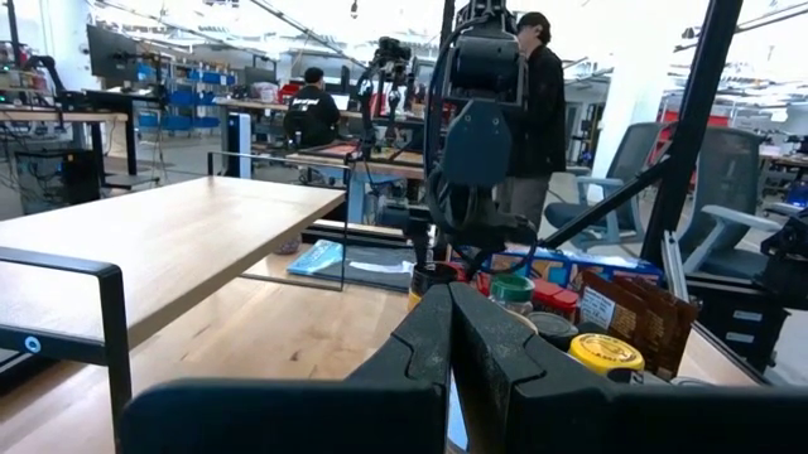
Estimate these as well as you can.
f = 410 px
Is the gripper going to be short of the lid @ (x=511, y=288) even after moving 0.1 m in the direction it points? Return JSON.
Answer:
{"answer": true}
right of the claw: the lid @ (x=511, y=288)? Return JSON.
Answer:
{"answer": true}
